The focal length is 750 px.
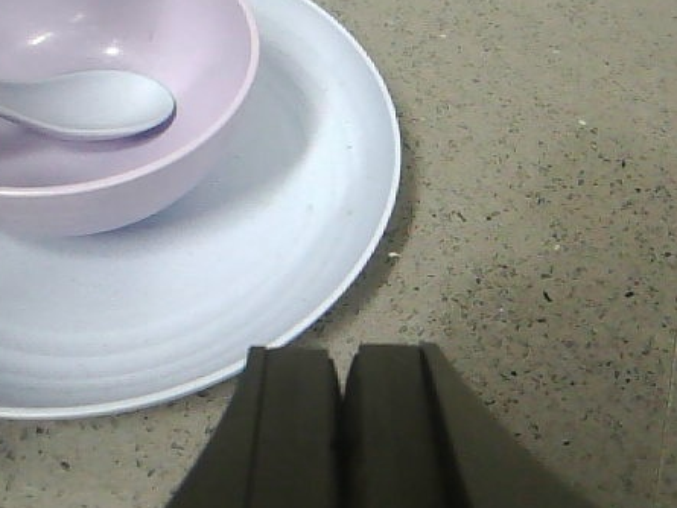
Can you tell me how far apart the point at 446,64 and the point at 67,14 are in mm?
170

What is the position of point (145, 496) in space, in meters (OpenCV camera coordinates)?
(-0.056, 0.071, 0.228)

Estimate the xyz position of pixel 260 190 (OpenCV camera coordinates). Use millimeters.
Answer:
(-30, -24, 291)

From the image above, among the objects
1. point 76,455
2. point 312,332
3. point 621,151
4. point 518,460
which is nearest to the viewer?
point 518,460

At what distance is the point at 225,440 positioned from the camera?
0.089 m

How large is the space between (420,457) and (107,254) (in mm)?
201

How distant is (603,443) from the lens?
0.254 m

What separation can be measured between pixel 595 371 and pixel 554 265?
45mm

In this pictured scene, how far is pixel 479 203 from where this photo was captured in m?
0.307

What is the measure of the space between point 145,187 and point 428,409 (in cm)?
14.9

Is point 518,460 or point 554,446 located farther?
point 554,446

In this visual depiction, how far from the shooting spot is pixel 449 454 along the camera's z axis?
8.6 cm

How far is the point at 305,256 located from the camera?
270mm

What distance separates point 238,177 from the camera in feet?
0.965

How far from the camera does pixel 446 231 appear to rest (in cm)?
29.6

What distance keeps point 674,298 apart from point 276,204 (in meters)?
0.156

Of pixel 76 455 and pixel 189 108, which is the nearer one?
pixel 76 455

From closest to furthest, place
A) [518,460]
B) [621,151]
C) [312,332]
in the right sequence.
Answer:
[518,460] < [312,332] < [621,151]

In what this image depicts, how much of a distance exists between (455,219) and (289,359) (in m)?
0.202

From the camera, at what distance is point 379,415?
0.319 feet

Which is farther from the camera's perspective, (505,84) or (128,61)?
(505,84)

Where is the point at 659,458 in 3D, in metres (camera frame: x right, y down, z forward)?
(0.105, 0.067, 0.254)

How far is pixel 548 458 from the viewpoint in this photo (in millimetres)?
249
